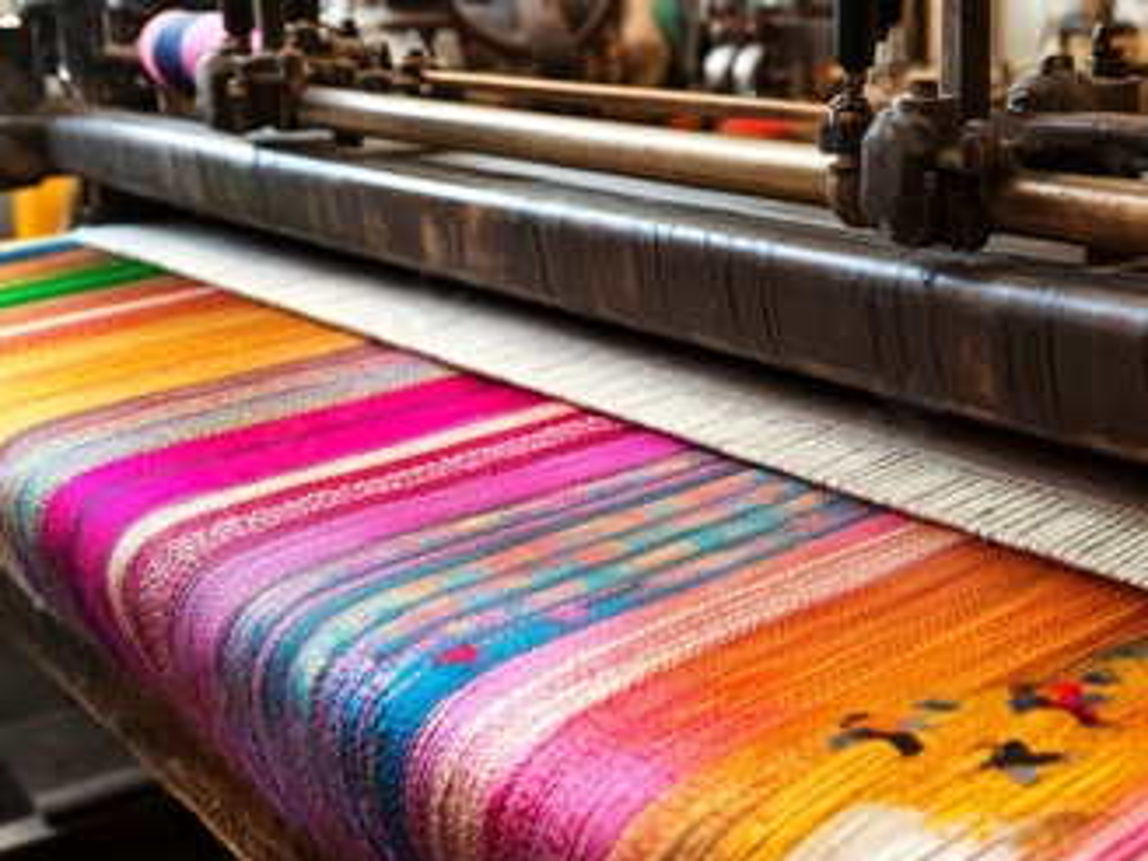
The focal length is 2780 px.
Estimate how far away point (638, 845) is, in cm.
175.4
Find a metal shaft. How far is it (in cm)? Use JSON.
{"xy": [579, 145], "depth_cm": 270.8}
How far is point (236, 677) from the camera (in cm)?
211.7
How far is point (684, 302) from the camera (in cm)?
252.0
